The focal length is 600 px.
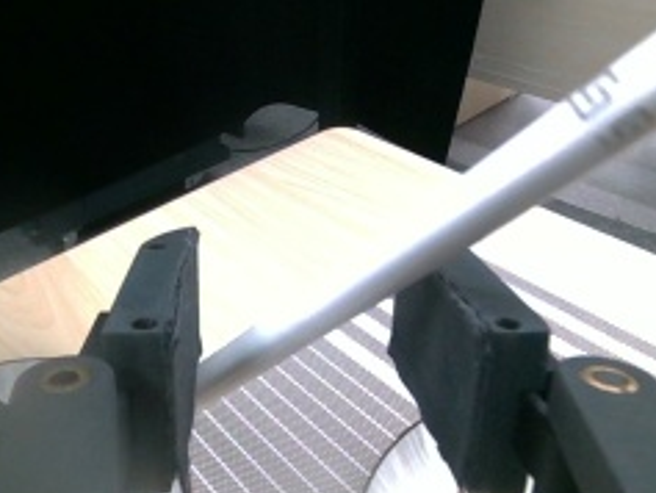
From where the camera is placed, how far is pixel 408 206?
49.7 centimetres

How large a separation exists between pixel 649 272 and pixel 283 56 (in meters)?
1.401

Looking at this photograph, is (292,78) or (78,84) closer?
(78,84)

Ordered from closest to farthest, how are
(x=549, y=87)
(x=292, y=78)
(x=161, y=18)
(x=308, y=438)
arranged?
(x=308, y=438)
(x=161, y=18)
(x=549, y=87)
(x=292, y=78)

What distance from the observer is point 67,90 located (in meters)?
1.282

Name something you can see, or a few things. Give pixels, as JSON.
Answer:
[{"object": "chopstick", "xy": [546, 145]}]

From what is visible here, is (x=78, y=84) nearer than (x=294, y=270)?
No

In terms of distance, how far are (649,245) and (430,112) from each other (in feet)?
2.017

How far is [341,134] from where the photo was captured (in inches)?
23.57

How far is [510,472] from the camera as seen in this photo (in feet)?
0.263

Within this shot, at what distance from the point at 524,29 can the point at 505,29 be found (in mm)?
53

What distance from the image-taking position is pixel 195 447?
31.4cm

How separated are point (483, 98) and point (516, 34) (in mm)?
489

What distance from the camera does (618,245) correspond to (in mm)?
459

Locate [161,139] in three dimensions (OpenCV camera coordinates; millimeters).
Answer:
(-440, -282, 1541)

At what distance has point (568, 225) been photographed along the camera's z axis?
0.478 metres

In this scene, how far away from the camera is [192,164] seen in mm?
1678

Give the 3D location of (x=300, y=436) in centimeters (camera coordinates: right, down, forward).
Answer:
(-1.6, 10.1, 32.2)
